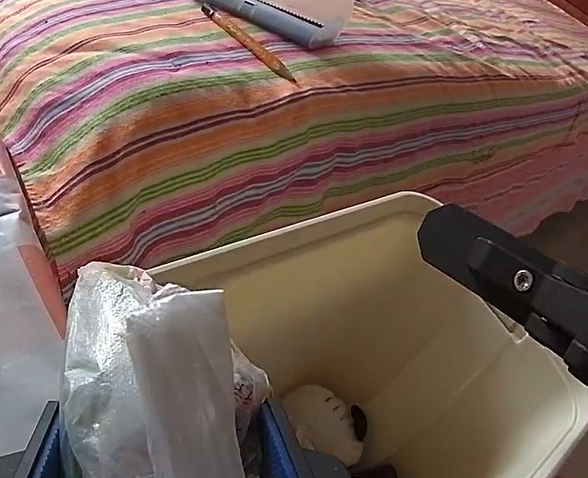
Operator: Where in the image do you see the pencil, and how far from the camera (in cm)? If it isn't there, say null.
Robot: (249, 44), 39 cm
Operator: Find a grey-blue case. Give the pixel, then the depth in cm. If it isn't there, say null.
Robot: (266, 8), 42 cm
